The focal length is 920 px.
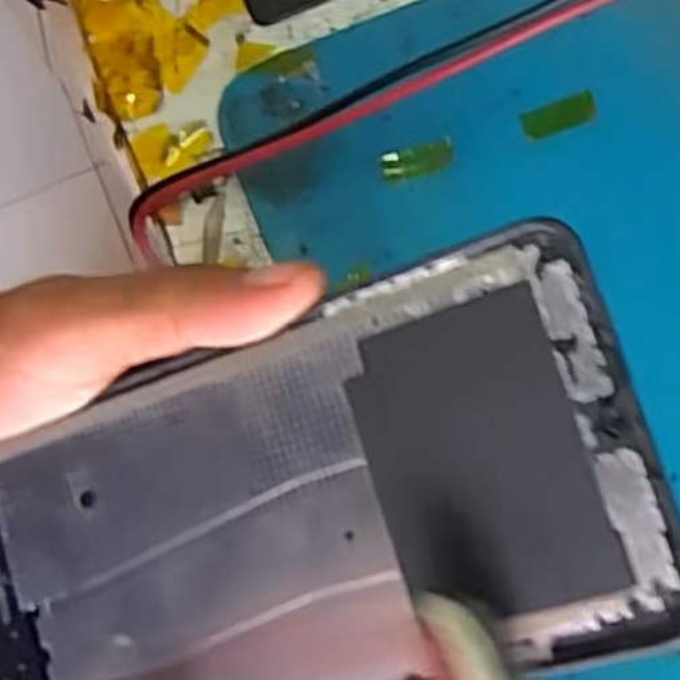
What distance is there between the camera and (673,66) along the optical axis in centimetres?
28.1

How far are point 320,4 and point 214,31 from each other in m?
0.04

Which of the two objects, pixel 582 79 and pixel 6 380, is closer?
pixel 6 380

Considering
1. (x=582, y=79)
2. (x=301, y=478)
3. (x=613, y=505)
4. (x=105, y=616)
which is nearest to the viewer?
(x=613, y=505)

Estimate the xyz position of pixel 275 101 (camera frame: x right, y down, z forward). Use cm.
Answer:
(-2.1, -7.7, 29.3)

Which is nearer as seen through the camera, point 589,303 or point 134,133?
point 589,303

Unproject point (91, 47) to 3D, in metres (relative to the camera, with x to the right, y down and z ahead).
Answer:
(-0.081, -0.096, 0.303)

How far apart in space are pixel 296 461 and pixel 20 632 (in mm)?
79

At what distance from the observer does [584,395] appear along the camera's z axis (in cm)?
15.3

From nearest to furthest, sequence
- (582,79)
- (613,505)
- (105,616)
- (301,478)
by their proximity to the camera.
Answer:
(613,505) < (301,478) < (105,616) < (582,79)

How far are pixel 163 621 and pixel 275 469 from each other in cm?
4.1

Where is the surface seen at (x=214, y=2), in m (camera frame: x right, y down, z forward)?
(-0.041, -0.112, 0.303)

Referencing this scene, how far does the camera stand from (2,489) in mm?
210

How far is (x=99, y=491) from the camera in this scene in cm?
19.8

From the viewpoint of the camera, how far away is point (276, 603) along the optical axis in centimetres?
18.0

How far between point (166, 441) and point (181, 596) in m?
0.03

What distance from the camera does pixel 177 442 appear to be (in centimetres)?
19.0

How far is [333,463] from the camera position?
0.17m

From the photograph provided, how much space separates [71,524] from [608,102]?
0.20m

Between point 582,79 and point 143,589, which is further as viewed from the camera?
point 582,79

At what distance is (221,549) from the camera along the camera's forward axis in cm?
18.6

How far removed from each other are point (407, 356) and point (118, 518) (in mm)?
73

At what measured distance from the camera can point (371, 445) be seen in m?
0.17
